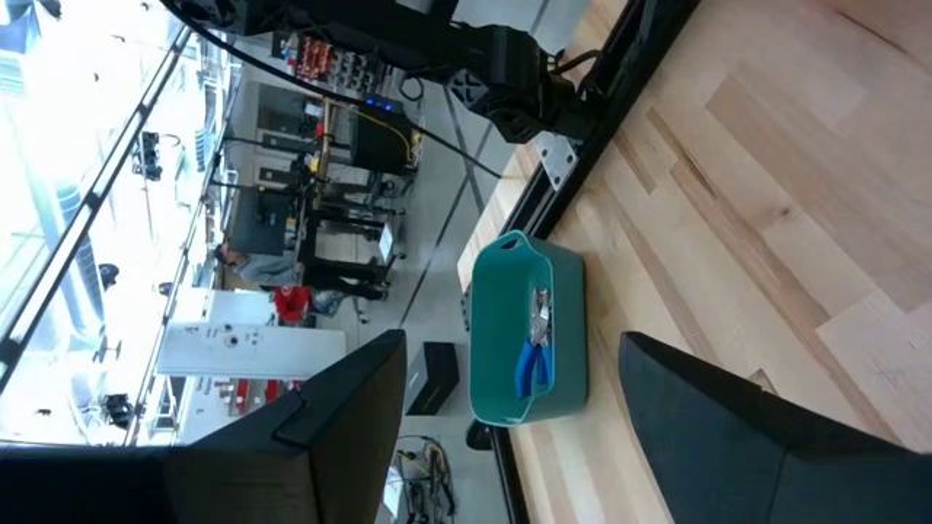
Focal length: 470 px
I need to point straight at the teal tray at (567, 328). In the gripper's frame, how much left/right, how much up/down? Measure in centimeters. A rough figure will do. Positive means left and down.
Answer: [-9, 17]
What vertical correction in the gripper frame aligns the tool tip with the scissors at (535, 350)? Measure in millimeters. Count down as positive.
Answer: 215
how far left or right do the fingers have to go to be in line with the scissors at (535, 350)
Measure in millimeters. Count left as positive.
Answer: -62
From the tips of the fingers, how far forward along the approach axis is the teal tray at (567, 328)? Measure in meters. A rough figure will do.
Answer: 0.34
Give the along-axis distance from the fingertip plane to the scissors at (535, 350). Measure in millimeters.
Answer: 372
